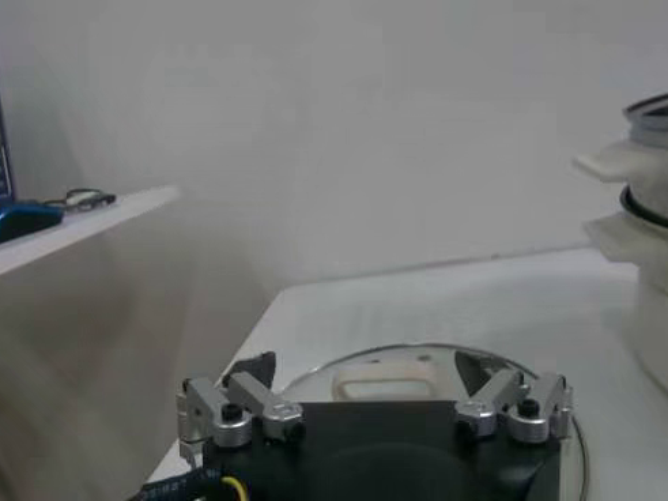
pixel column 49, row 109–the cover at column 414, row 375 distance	75.5 centimetres.
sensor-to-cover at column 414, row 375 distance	33.4 centimetres.
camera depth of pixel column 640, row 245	30.9 centimetres.
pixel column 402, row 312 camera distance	58.4 centimetres.
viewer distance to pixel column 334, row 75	65.2 centimetres.
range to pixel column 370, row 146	67.4 centimetres.
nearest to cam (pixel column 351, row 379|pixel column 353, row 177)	Pixel column 351, row 379.
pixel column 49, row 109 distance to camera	75.2 centimetres.
